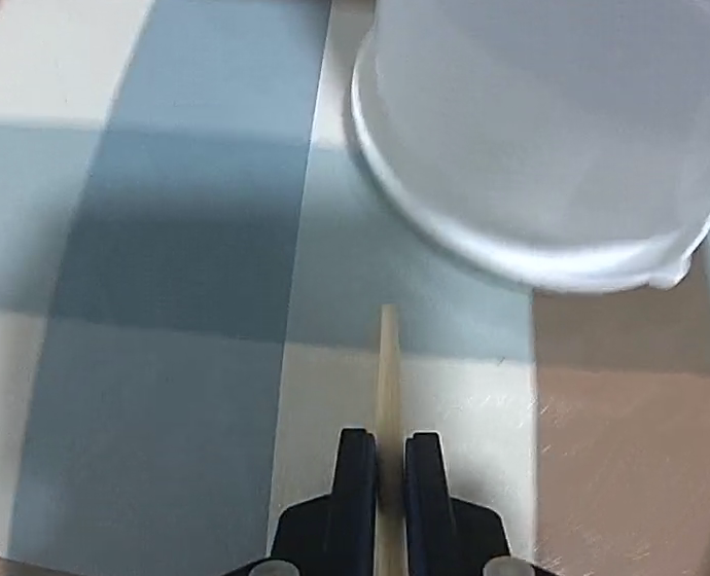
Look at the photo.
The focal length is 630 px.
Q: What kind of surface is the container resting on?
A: It is resting on a flat surface with a pattern of large checks.
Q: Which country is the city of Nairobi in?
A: Kenya
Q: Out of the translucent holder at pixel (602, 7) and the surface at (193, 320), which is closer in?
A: The translucent holder at pixel (602, 7).
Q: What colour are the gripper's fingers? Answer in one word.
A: Black
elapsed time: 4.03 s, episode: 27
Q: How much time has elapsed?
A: 4.03 s
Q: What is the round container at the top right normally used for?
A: It is normally used for holding or storing things.
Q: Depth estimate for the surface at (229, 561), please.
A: 13.4 cm.
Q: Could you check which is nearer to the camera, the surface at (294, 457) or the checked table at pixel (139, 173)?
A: The surface at (294, 457).
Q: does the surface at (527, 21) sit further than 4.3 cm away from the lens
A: Yes.
